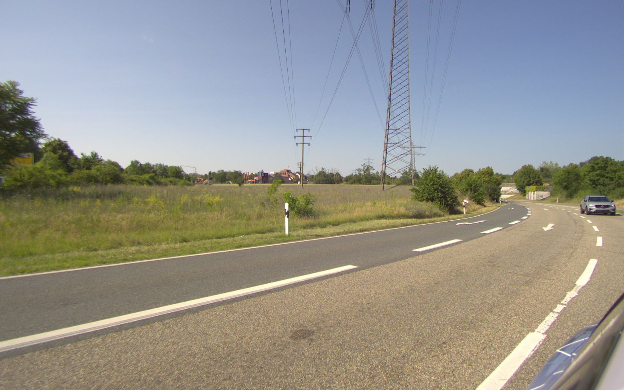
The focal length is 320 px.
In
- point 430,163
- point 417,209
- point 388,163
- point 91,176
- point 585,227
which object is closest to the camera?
point 585,227

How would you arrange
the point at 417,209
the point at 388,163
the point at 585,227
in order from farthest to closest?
the point at 388,163 → the point at 417,209 → the point at 585,227

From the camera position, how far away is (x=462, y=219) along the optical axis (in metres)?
19.6

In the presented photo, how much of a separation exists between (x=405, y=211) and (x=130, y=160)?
256 feet

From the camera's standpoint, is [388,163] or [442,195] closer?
[442,195]

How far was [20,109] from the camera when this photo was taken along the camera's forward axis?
2494 centimetres

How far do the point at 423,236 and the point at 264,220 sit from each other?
7044mm

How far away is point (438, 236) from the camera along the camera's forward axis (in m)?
11.4

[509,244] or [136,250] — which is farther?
[509,244]

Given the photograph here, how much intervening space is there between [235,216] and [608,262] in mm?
12752

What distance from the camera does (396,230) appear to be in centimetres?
1331

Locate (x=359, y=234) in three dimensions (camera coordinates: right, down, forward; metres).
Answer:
(1.88, 1.52, 11.73)

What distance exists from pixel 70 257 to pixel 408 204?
21878 mm

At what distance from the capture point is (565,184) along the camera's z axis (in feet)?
256

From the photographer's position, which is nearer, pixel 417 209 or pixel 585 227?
pixel 585 227

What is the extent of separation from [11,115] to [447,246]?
2980cm

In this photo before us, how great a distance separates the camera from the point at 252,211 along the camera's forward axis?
62.7 ft

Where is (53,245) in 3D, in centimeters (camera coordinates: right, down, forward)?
(-652, 134, 828)

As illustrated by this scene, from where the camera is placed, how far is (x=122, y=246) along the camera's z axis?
8784mm

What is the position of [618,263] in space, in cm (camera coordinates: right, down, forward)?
(681, 151, 708)

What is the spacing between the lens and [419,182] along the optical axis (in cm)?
3076

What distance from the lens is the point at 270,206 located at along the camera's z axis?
19520 millimetres

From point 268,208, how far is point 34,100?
23.6 m
